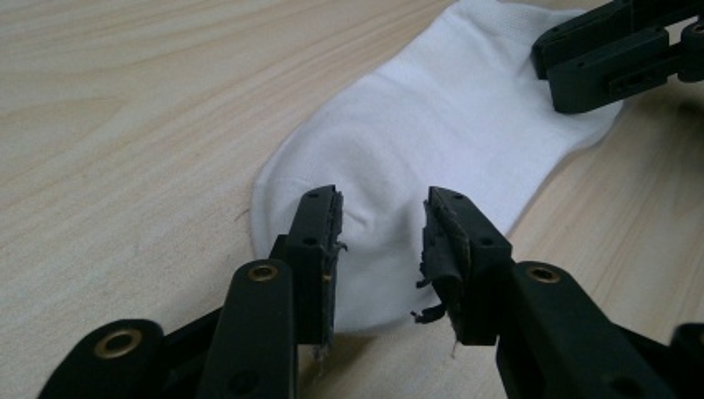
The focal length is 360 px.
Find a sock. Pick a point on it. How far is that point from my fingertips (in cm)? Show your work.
Where the fingertips would meet: pixel (384, 206), depth ≈ 11.2 cm
Sock: pixel (440, 125), depth ≈ 14.3 cm
Forward = object depth − fingertip depth = 14.3 − 11.2 = 3.1 cm
Right of the fingertips ≈ 2.5 cm
Down from the fingertips ≈ -3.1 cm
Total distance = √(forward² + right² + down²) = √(3.1² + 2.5² + (-3.1)²) = 5.0 cm
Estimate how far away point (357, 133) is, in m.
0.117
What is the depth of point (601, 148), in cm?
17.5
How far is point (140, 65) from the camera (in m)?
0.131
